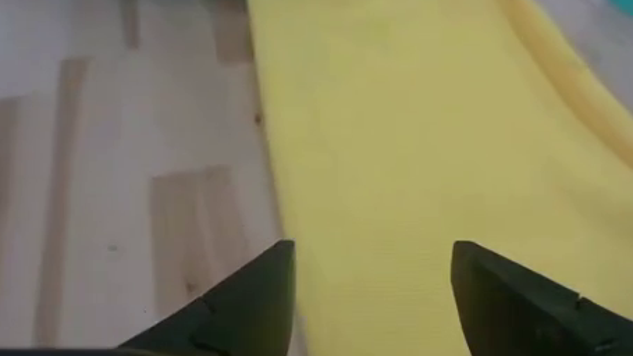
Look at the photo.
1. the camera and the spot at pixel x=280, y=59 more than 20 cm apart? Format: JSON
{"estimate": true}
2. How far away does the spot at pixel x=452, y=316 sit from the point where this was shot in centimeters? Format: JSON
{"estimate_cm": 17.5}
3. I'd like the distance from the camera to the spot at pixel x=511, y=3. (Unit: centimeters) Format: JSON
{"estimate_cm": 31.3}
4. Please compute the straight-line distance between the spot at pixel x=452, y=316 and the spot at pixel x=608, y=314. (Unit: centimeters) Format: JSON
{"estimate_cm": 11.4}
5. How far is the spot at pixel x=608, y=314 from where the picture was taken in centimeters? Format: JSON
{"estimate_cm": 6.7}
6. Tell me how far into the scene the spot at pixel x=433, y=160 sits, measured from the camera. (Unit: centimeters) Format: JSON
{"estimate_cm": 22.4}
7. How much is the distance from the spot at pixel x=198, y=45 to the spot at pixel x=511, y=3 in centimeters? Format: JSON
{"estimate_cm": 21.6}
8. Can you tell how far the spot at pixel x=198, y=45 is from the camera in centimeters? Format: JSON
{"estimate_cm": 27.7}
